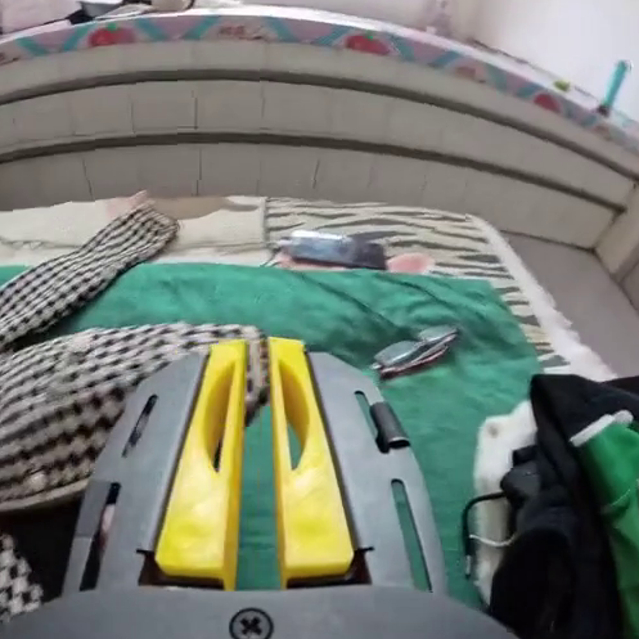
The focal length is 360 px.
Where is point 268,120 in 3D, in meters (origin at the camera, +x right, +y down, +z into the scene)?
(-0.162, -0.713, 1.189)

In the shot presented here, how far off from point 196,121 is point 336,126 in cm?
50.2

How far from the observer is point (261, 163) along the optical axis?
131.0cm

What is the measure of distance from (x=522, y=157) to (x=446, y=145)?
1.315 ft

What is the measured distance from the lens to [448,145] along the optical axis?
1365 mm

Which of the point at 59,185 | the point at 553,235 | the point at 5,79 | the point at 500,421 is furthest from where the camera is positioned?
the point at 553,235

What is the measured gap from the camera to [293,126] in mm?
1226

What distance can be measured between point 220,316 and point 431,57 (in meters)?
1.21

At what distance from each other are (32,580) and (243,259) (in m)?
0.57

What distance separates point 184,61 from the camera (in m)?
0.97

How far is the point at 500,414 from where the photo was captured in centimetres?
51.3

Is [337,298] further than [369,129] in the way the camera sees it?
No

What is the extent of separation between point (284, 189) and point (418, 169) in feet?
1.83

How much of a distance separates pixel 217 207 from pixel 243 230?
101 millimetres

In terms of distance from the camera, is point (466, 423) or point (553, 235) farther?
point (553, 235)

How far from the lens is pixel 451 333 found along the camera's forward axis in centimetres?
59.3

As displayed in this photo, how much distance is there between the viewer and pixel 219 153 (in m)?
1.25

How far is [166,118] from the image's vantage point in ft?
3.62

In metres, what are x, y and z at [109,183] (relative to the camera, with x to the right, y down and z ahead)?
(-0.797, -0.556, 1.217)

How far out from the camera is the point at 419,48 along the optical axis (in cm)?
105.6

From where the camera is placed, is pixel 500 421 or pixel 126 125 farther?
pixel 126 125

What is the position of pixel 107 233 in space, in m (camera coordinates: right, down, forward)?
(-0.403, -0.176, 0.614)

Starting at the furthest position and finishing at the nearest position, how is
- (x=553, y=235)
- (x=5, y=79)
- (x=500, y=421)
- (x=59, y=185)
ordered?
(x=553, y=235)
(x=59, y=185)
(x=5, y=79)
(x=500, y=421)
